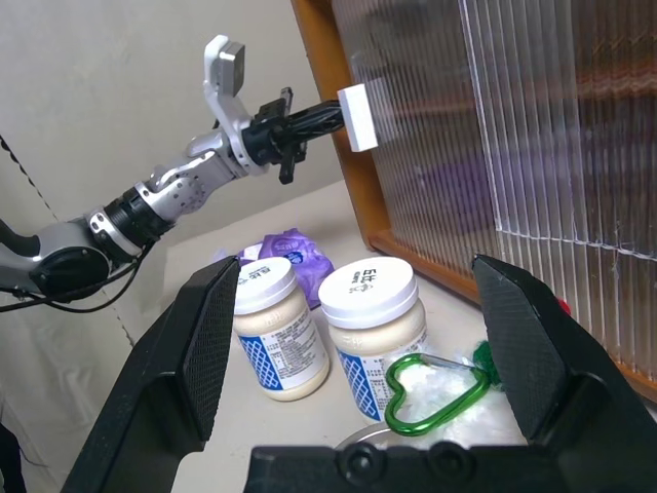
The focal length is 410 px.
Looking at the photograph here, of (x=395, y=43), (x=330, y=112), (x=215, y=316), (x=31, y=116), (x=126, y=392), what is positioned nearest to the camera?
(x=126, y=392)

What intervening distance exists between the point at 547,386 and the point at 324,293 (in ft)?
0.54

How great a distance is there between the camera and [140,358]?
0.07 metres

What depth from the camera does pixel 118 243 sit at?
401 millimetres

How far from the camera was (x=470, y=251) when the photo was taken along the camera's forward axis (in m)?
0.30

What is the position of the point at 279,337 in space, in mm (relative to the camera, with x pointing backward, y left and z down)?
(-271, 27, 60)

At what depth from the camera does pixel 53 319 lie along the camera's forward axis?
96.3cm

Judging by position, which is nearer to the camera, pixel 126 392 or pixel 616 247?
pixel 126 392

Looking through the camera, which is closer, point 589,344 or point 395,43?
point 589,344

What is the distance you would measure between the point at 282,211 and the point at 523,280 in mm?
657

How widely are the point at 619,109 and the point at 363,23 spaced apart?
20.5cm

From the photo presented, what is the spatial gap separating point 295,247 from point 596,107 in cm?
27.7

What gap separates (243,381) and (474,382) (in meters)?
0.24

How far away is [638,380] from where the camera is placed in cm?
20.1

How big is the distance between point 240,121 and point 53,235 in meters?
0.21

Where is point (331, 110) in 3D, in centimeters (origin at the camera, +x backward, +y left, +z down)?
(-37.1, -1.0, -12.8)

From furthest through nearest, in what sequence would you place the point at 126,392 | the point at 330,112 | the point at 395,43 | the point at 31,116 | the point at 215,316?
1. the point at 31,116
2. the point at 330,112
3. the point at 395,43
4. the point at 215,316
5. the point at 126,392

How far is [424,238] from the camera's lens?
1.175 feet

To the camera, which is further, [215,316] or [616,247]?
[616,247]

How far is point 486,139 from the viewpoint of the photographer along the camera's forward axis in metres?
0.23

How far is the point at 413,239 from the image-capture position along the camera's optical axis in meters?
0.38

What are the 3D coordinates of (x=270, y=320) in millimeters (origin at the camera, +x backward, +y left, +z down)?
(-267, 33, 48)

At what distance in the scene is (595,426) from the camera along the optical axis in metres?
0.07
